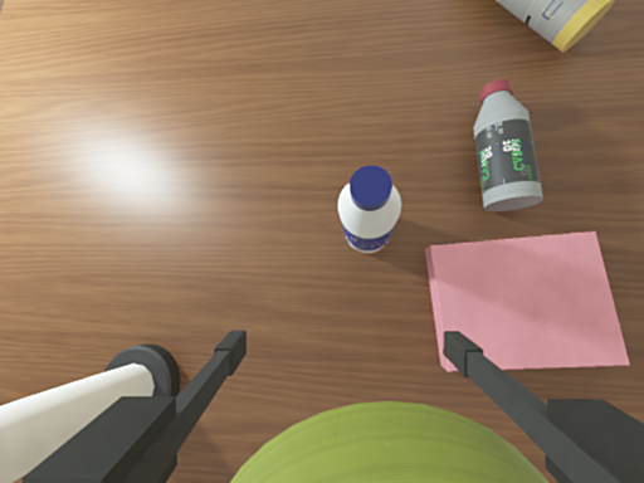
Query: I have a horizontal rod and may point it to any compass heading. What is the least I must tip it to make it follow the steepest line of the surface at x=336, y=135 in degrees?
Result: 0
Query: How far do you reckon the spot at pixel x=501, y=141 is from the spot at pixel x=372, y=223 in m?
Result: 0.178
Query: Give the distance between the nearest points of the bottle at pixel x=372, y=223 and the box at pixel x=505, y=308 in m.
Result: 0.042
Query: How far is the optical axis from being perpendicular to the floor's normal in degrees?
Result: 77
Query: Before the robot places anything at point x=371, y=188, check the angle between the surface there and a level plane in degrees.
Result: 0
